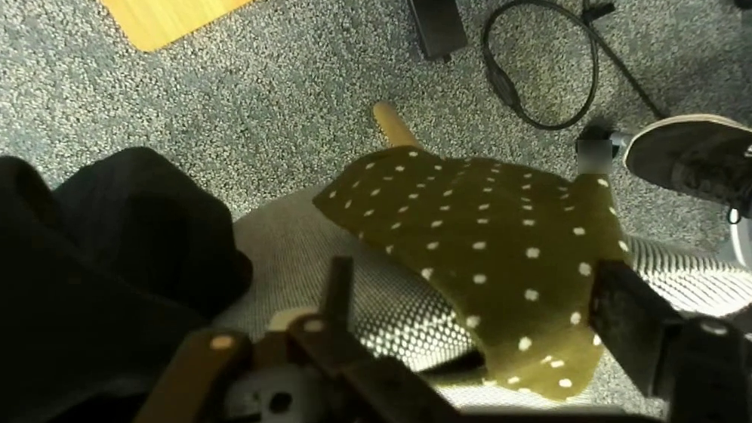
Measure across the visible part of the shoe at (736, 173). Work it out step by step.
Real size ≈ 11.9 cm
Edge pixels: (729, 206), (747, 127)
Apparent size = √((747 − 729)² + (206 − 127)²) = 81 px
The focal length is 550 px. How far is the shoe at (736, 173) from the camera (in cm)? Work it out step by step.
Distance from the camera = focal length × real size ÷ apparent size = 550 × 11.9 ÷ 81 = 80.8 cm
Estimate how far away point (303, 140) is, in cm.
95.1
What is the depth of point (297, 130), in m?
0.945
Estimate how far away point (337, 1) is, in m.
0.907
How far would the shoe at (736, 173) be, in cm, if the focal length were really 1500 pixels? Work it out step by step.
Distance from the camera = focal length × real size ÷ apparent size = 1500 × 11.9 ÷ 81 = 220.4 cm
